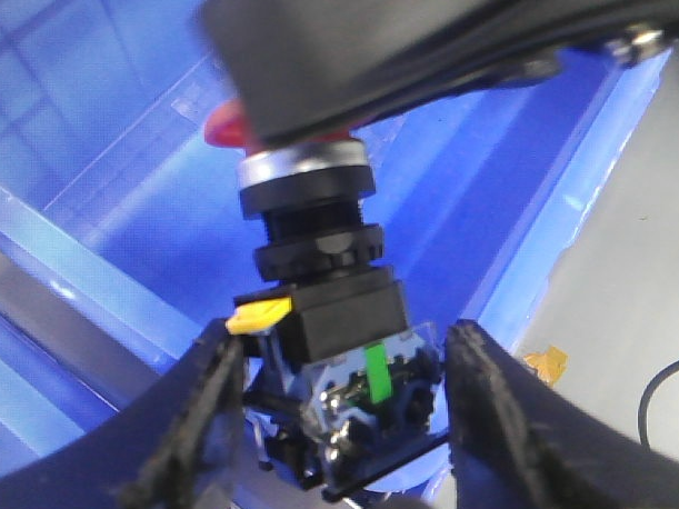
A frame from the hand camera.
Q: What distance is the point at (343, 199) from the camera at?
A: 11.0 cm.
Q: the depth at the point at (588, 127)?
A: 27.0 cm.
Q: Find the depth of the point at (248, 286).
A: 38.8 cm.
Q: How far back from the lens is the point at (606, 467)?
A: 6.3 cm.
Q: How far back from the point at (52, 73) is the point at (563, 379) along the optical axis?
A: 78.3 cm.
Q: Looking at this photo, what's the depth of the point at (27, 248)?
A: 22.2 cm.
